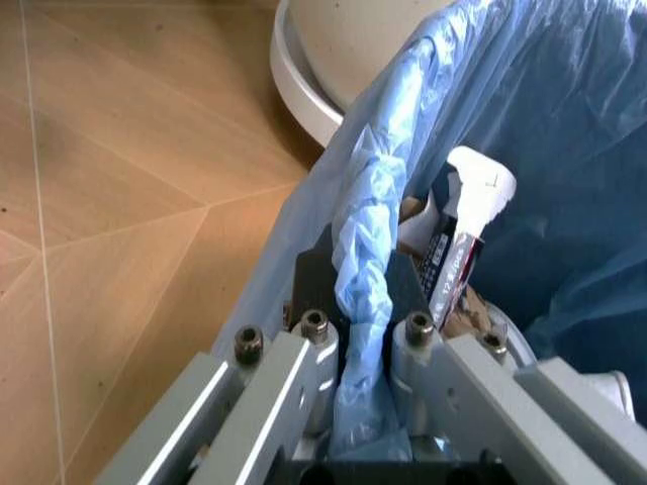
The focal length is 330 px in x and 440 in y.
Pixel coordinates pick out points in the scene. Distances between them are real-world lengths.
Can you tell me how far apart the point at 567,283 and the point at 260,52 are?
644 millimetres

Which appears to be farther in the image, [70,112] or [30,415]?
[70,112]

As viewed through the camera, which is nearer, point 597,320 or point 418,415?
point 418,415

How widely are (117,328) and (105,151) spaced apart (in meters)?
0.22

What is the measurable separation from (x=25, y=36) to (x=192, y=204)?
363mm

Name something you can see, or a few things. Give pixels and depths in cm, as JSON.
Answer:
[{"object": "white-capped tube", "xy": [467, 237], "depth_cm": 19.1}]

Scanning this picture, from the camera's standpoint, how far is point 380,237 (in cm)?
10.6

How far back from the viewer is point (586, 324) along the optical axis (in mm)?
206

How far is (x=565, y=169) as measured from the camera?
0.19 meters

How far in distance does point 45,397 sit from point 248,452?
1.340ft

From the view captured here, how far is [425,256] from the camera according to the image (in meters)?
0.20

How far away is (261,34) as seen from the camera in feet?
2.36

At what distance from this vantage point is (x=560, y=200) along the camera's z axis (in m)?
0.20

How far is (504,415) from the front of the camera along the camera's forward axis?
62mm

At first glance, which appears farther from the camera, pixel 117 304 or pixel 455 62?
pixel 117 304

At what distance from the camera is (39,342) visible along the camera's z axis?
365 millimetres

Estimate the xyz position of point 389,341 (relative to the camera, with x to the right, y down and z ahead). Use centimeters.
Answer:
(2.0, 2.2, 9.8)

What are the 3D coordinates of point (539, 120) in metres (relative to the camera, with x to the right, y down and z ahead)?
(0.122, -0.052, 0.183)
